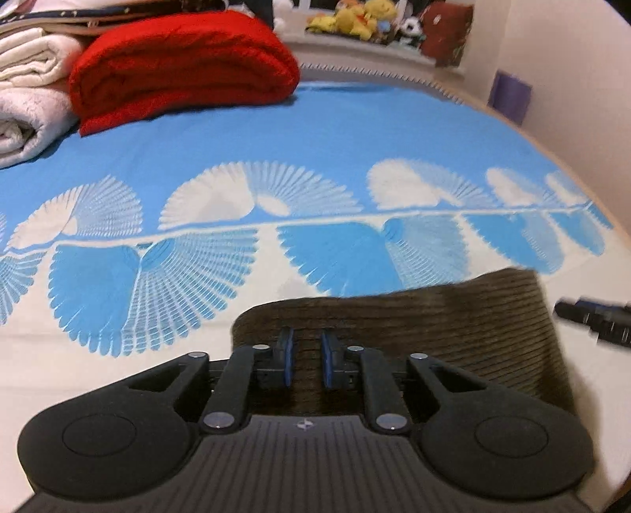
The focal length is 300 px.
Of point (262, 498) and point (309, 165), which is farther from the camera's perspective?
point (309, 165)

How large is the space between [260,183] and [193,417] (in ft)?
1.232

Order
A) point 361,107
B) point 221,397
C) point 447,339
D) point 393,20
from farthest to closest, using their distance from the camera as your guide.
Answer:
1. point 393,20
2. point 361,107
3. point 447,339
4. point 221,397

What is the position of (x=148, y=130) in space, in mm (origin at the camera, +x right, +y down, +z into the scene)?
(-342, -279, 513)

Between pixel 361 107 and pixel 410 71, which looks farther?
pixel 410 71

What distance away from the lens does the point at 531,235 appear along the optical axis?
410 mm

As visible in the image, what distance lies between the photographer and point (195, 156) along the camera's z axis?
1.471 ft

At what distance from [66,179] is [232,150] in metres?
0.332

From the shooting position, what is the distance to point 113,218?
12.96 inches

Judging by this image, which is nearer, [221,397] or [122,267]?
[221,397]

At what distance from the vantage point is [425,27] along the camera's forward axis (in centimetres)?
100.8

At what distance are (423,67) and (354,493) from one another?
1493 millimetres

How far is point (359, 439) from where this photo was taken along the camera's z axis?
5.5cm

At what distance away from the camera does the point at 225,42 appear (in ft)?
1.524

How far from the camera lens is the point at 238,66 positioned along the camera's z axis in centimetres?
52.7

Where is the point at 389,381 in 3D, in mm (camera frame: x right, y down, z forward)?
(24, 35, 78)

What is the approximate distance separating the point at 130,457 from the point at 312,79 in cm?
101.9

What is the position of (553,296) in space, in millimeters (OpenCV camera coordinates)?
(365, 53, 318)

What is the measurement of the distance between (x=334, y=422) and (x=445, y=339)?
127 mm

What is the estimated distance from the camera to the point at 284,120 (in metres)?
0.581

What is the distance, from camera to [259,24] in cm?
55.3

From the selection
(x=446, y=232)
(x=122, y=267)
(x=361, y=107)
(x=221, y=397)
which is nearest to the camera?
(x=221, y=397)

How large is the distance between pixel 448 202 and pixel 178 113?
2.009 ft
